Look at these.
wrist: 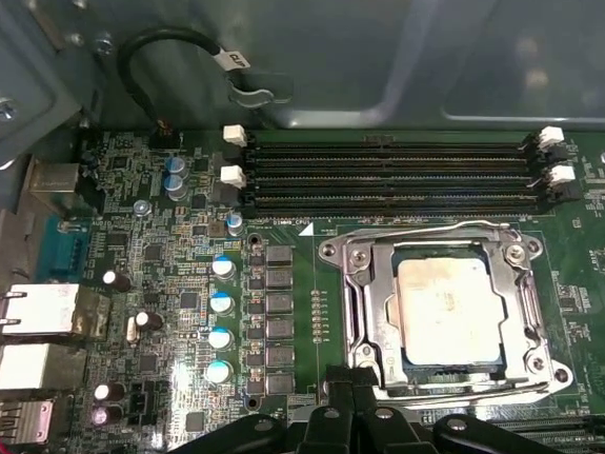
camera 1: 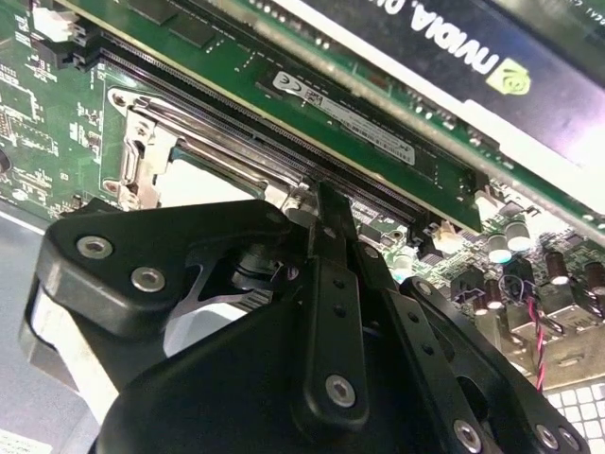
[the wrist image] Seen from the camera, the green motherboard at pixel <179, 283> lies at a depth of 0.177m.
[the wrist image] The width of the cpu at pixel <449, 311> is 0.050m.
